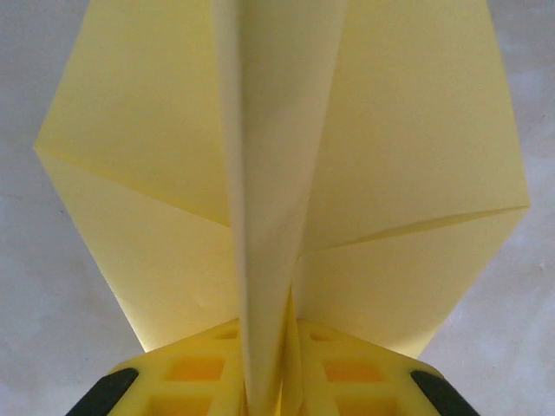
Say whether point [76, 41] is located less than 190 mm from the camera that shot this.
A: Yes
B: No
A
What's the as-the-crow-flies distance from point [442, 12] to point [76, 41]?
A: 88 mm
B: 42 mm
A
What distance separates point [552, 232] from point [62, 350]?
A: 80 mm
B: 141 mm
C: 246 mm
B
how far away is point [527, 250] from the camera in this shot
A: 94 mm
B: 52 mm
A
